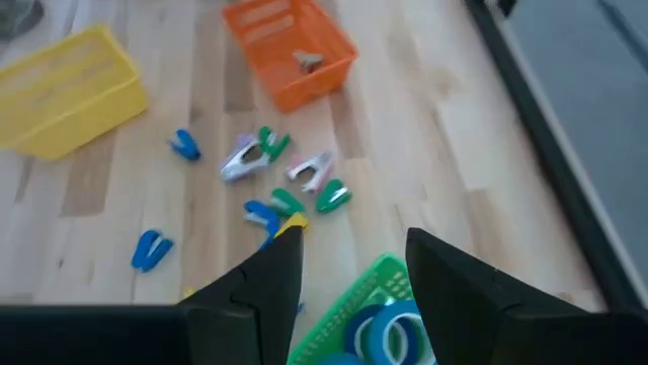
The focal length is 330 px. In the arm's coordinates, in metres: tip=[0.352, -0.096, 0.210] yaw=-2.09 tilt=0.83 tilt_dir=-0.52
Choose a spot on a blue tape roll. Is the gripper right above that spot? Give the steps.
Blue tape roll: at (360, 319)
Where the gripper would land: (336, 303)
Gap right in the image: about 0.022 m
Gap up in the image: about -0.010 m
Image right, in the arm's axes = (cos(yaw), sin(yaw)) = (cos(-2.09), sin(-2.09)) = (-0.496, -0.868)
Image up, in the arm's axes = (-sin(yaw), cos(yaw)) = (0.868, -0.496)
Move = gap right * image right + gap up * image up = 0.022 * (-0.496, -0.868) + (-0.010) * (0.868, -0.496) = (-0.020, -0.014) m
Goal = tip + move = (0.352, -0.096) + (-0.020, -0.014) = (0.332, -0.110) m
Length of the move = sqrt((-0.020)^2 + (-0.014)^2) = 0.024 m
Lined up (within 0.02 m)? 0.024 >= 0.02, so no
